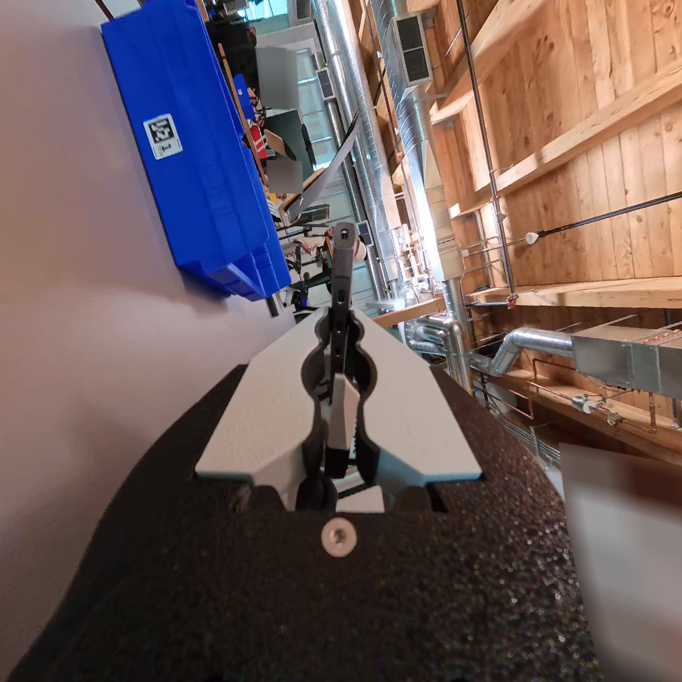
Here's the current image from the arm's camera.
depth of the point at (672,195) - 6 ft
true distance the point at (672,195) to the point at (483,131) - 5 ft
estimated depth of the point at (316,248) - 11 ft
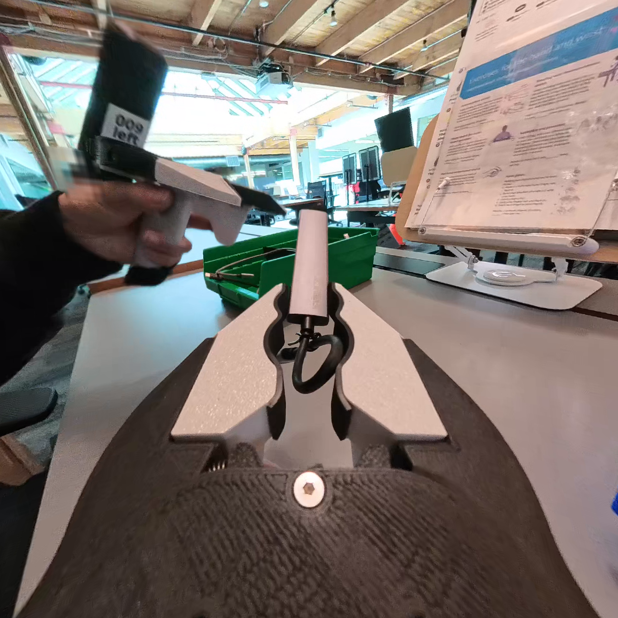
depth of the point at (68,376) - 5 ft
true distance the point at (68,376) to the point at (612,463) - 7 ft
estimated depth of the point at (94,293) - 2 ft
